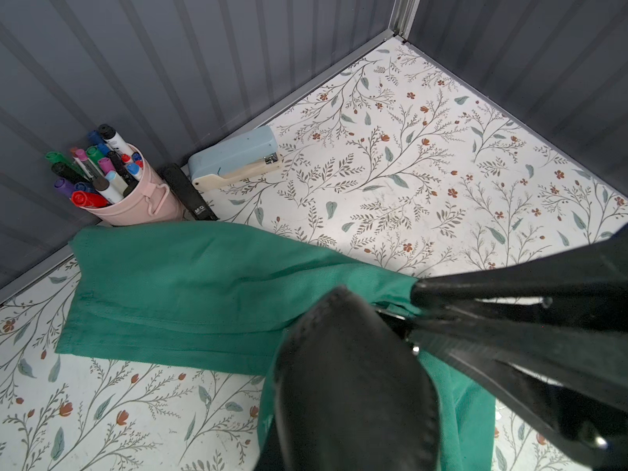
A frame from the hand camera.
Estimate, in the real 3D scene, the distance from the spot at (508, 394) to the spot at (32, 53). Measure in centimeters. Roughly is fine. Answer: 45
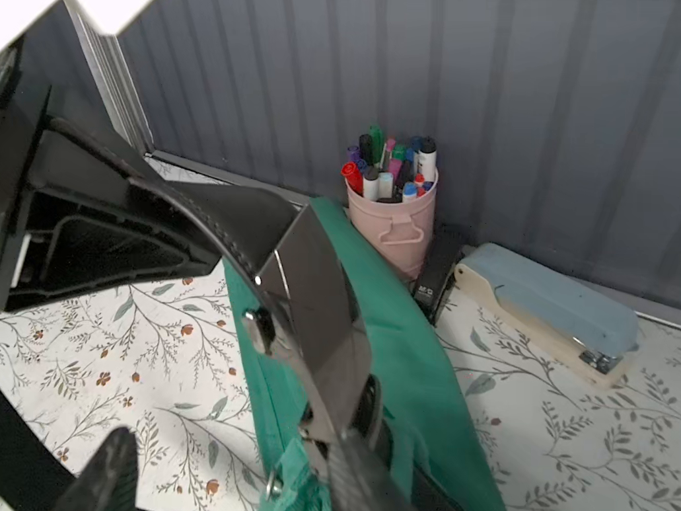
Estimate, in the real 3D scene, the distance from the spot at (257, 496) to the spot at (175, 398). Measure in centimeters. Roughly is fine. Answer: 12
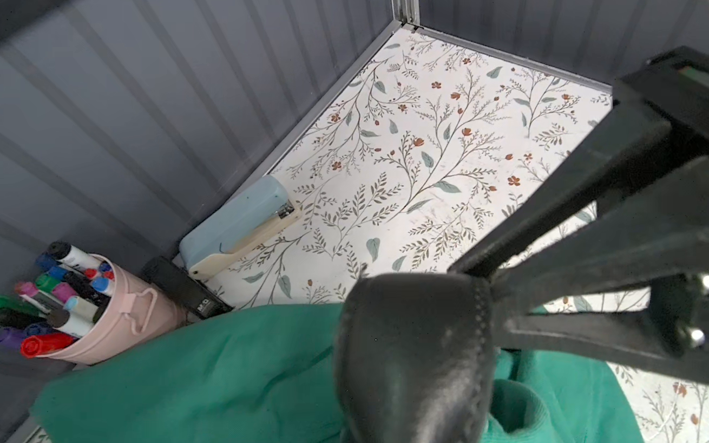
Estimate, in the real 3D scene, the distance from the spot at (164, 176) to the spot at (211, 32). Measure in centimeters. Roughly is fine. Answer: 17
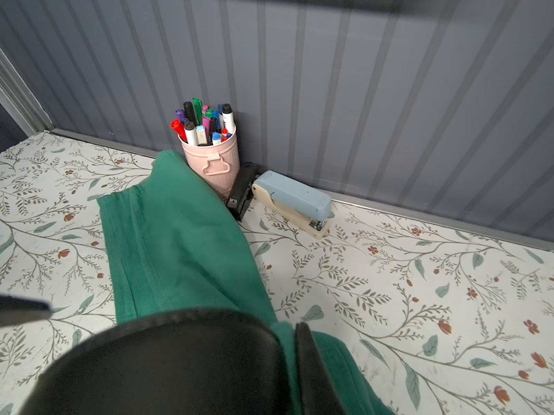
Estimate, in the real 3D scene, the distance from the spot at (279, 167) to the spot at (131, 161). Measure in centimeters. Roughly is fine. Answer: 32
